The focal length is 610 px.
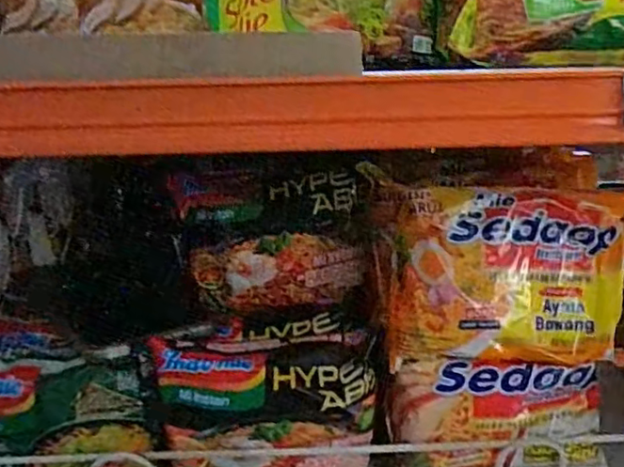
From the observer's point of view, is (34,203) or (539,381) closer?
(539,381)

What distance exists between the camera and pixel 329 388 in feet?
1.139

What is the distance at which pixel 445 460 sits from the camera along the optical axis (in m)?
0.355

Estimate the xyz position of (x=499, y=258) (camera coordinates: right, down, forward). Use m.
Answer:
(0.108, 0.015, 0.346)

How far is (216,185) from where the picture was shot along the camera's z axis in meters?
0.401

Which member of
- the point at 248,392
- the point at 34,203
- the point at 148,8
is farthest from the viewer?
the point at 34,203

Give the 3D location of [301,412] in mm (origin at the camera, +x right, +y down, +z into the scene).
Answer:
(-5, 101, 346)

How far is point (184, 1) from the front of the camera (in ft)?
1.309

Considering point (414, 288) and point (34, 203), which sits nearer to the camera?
point (414, 288)

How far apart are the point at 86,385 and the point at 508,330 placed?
0.240 metres

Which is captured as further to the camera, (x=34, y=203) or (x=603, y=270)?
(x=34, y=203)

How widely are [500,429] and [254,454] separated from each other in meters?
0.142

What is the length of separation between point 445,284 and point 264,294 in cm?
12.3

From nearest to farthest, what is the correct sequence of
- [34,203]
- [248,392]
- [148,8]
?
1. [248,392]
2. [148,8]
3. [34,203]

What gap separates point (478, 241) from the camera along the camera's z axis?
1.137 ft

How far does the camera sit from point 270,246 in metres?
0.403

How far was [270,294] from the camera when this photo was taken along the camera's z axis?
40.4 cm

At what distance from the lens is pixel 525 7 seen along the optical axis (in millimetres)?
303

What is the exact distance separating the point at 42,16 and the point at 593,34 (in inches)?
14.79

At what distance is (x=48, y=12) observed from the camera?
0.462 metres

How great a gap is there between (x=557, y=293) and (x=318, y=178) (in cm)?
16.6

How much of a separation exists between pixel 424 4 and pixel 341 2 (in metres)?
0.048

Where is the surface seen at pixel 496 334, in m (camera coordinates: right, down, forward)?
(0.105, 0.058, 0.344)
